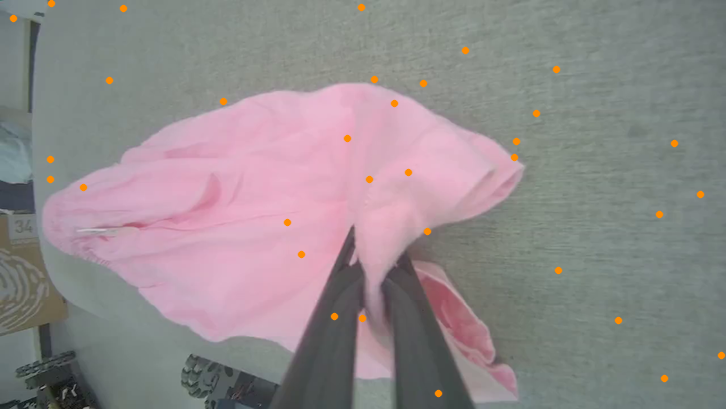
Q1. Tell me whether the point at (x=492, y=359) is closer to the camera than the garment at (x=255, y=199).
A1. Yes.

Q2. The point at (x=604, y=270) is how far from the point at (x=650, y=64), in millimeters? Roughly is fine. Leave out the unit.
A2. 79

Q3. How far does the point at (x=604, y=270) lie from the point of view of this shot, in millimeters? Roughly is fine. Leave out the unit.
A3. 109

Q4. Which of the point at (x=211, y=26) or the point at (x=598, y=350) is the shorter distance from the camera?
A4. point at (x=598, y=350)

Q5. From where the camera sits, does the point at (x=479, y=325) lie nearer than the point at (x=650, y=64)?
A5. No.

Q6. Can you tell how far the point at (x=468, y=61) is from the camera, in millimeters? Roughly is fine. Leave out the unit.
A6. 121

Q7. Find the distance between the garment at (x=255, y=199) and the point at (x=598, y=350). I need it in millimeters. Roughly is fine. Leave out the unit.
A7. 184

